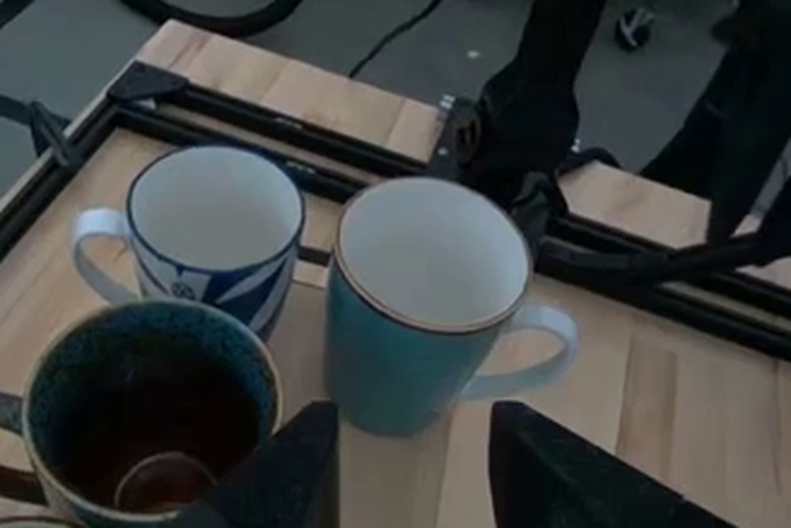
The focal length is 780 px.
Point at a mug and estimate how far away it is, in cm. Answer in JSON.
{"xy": [432, 261], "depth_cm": 36.5}
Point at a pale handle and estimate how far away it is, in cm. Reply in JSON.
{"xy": [100, 225], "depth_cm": 37.2}
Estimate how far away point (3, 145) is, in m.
1.82
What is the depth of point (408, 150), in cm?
80.8
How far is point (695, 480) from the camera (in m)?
0.62
